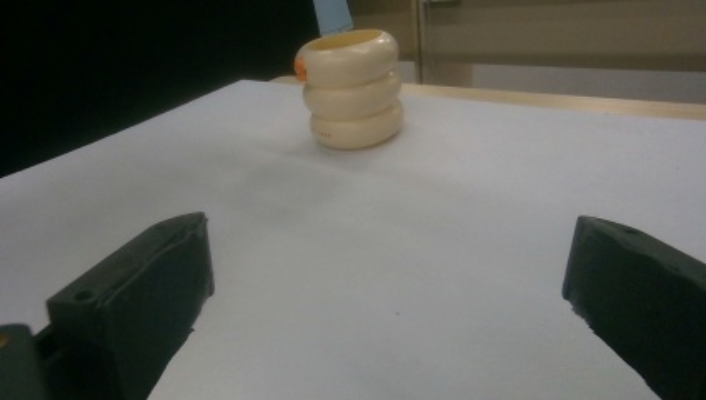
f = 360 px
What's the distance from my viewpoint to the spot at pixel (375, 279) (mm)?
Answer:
227 mm
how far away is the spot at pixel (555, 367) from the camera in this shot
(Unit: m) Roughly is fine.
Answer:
0.16 m
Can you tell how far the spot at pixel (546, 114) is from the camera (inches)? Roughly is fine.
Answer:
15 in
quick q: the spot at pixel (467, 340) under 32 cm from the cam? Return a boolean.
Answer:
true
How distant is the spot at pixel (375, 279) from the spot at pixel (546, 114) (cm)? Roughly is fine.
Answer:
28 cm
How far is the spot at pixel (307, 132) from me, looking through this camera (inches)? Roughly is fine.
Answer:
17 in
